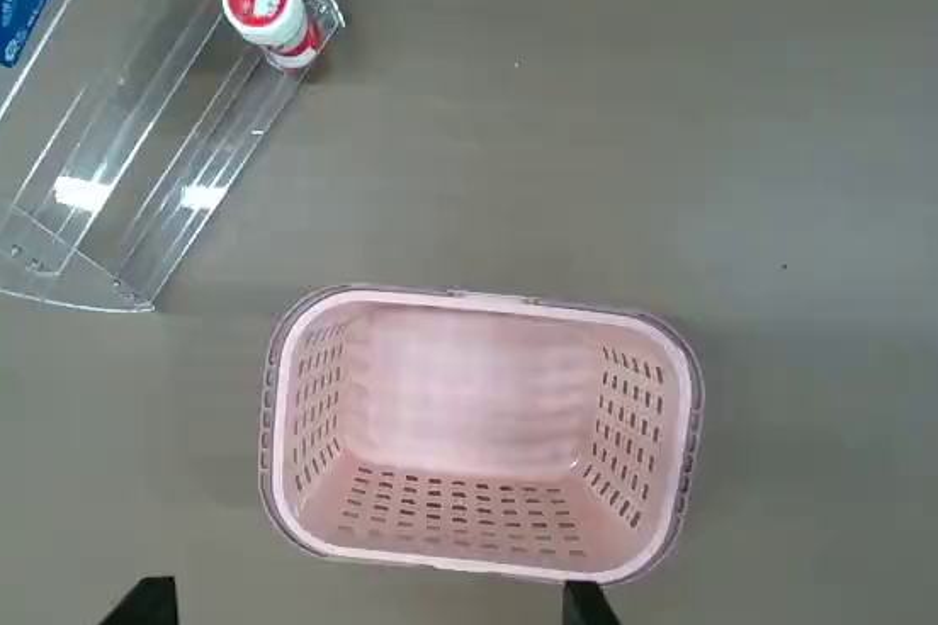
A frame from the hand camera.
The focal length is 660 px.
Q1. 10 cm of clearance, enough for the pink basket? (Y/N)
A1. N

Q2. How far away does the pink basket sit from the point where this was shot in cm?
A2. In this image, the depth of the pink basket is roughly 55.9 cm.

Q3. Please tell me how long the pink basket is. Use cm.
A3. In the real world, the longest dimension of the pink basket is about 30.1 cm.

